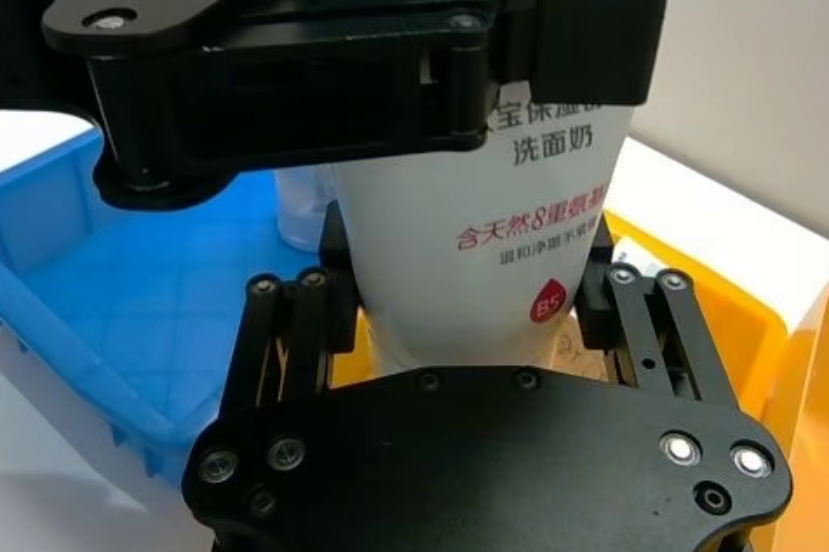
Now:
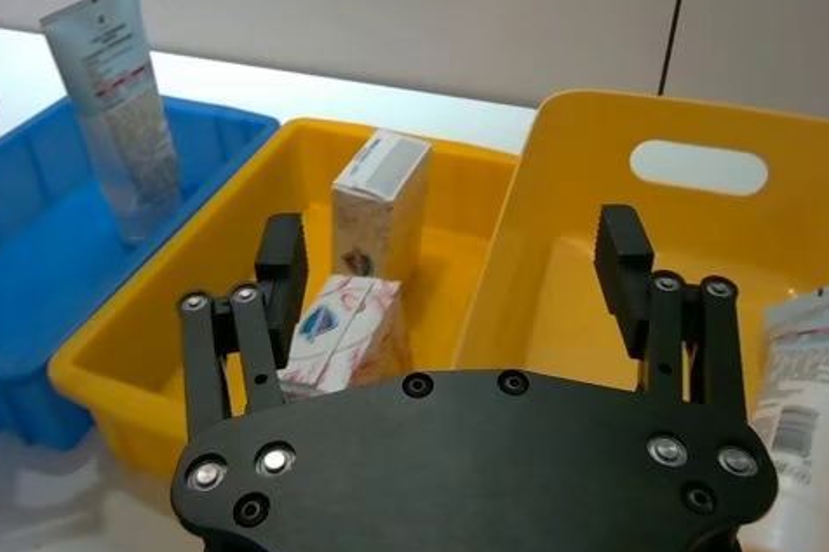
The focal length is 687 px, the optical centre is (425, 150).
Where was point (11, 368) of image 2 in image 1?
[167, 429]
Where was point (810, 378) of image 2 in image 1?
out of view
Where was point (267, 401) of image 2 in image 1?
on the gripper
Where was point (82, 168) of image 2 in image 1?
hidden
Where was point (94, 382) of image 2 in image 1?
hidden
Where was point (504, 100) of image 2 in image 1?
[735, 178]
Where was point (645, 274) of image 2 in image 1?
on the gripper
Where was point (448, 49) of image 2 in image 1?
[694, 105]
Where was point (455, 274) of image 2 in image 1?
hidden
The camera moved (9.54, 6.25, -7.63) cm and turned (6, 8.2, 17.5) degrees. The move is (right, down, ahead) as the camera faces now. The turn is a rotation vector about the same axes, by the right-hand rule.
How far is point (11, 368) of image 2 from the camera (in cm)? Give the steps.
In image 1: (167, 429)
Lens distortion: small
Corrected for the turn = (167, 429) rotated by (-6, -8.2, -17.5) degrees = (152, 626)
Shift in y = 626 - 368 = 258 px
Pixels from centre = 626 - 150 = 476 px
Depth = (focal length × move down - pixels from centre × move ahead) / shift = (687 × 6.25 - 476 × (-7.63)) / 258 = (4293.75 - (-3631.88)) / 258 = 7925.63 / 258 = 30.7 cm
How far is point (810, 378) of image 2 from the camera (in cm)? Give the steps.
In image 1: out of view, so can't triangulate
Depth ≈ 31.7 cm
